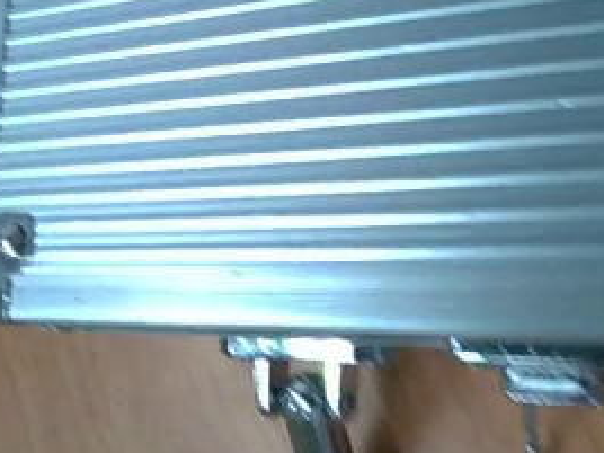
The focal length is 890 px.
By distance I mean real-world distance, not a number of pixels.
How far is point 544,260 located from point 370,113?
3.3 cm

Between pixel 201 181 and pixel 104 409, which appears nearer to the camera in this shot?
pixel 201 181

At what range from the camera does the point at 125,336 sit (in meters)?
0.220

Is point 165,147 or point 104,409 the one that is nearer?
point 165,147

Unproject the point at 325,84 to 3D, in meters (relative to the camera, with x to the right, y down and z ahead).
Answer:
(0.004, -0.021, 0.134)

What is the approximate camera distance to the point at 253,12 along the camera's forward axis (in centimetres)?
14.2

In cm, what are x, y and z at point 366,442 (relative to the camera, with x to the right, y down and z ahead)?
(1.4, 4.6, 18.6)

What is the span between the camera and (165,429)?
0.210 meters

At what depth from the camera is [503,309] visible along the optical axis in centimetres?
11.8

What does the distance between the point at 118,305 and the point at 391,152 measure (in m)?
0.051

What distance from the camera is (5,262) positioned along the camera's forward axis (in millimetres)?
156

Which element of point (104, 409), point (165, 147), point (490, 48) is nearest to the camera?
point (490, 48)

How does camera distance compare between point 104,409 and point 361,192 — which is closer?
point 361,192

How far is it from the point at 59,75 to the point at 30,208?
0.024 metres

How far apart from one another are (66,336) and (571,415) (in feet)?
0.421

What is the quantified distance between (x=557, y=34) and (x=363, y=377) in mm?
92

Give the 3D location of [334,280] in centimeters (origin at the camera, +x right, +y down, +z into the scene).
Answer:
(0.5, 0.8, 12.9)

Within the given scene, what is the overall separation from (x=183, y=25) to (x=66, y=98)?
0.026m

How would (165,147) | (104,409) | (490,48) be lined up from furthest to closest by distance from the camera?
(104,409) → (165,147) → (490,48)

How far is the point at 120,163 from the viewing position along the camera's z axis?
0.149 metres

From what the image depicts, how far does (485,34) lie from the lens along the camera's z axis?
125 millimetres

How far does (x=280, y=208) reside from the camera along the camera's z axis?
0.134 metres

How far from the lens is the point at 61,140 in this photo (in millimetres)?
156
